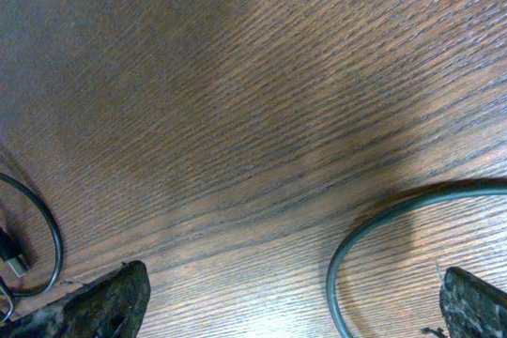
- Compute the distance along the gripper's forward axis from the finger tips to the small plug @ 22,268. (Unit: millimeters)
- 83 millimeters
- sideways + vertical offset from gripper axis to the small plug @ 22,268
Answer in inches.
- Left by 7.3 inches and down by 2.9 inches
